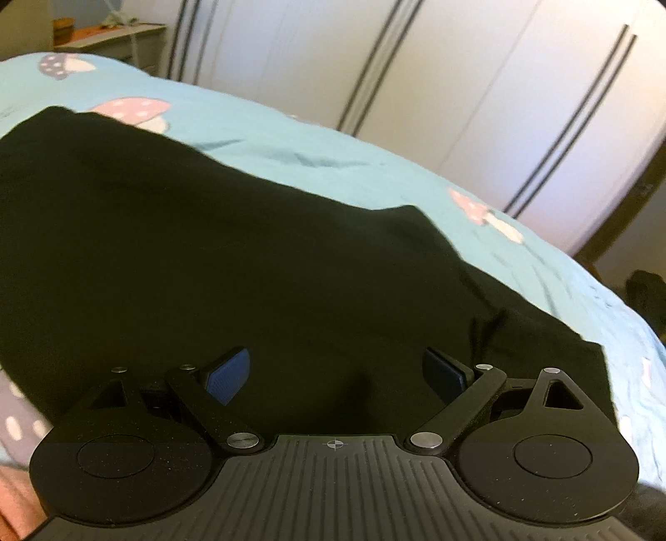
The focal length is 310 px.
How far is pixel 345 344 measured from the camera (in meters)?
0.178

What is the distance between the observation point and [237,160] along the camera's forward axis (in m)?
0.282

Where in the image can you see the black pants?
[233, 258]

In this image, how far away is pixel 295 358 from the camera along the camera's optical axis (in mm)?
162

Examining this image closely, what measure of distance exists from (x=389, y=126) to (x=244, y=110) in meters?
0.880

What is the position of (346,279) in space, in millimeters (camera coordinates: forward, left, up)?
(204, -9, 1)

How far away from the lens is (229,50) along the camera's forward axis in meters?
0.963

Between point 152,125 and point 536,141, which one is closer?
point 152,125

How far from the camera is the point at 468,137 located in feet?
3.452

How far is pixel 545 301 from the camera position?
337 mm

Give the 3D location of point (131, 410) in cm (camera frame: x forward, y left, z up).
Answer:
(6.4, 5.2, -3.3)

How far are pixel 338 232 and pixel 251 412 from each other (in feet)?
0.461

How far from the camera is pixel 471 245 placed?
0.353 meters

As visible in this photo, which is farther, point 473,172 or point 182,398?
point 473,172

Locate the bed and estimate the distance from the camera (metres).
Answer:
(316, 153), 0.338 metres

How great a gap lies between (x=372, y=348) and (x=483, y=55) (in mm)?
1176

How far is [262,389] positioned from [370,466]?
3.92 inches

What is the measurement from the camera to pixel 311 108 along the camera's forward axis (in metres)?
1.106
